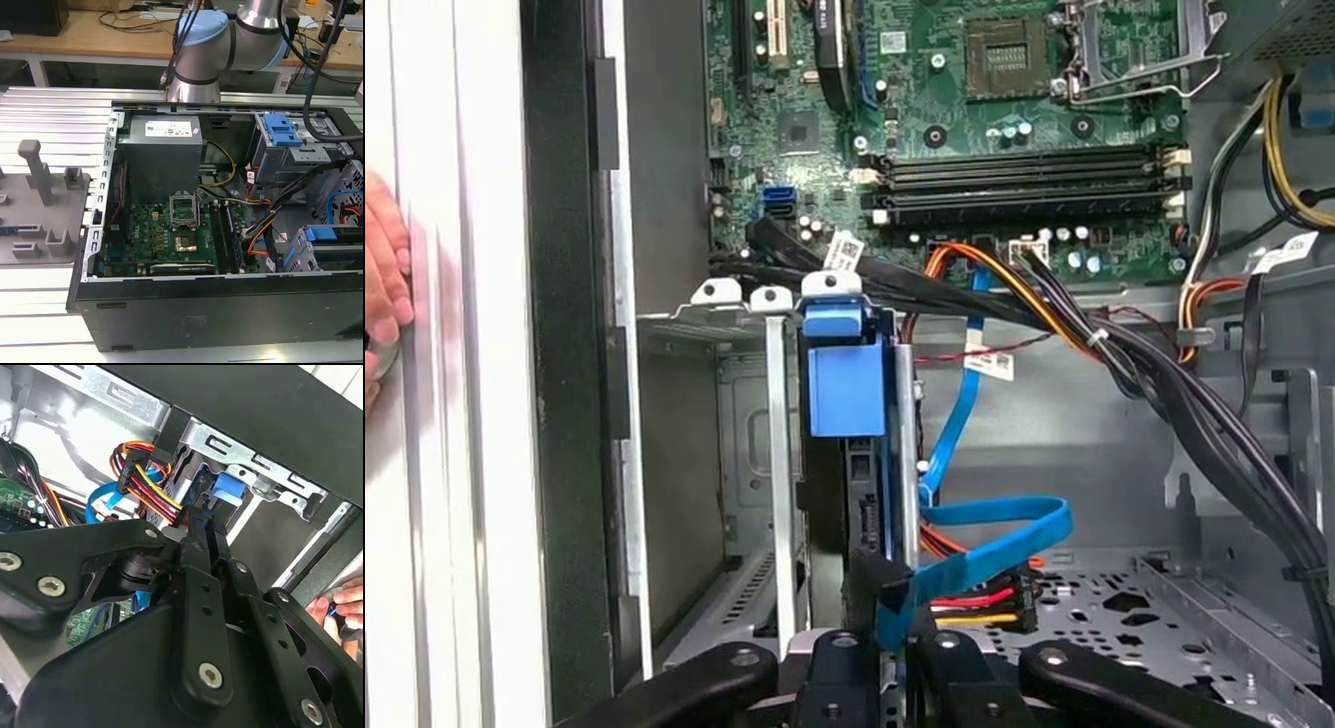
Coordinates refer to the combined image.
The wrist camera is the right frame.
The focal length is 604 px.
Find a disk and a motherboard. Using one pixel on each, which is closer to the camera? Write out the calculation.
Disk: pixel (847, 380), depth ≈ 17.5 cm
Motherboard: pixel (971, 91), depth ≈ 30.8 cm
Depths: 17.5 < 30.8
Closer: disk
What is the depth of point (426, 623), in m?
0.356
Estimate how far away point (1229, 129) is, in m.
0.306
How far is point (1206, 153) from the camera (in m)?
0.307
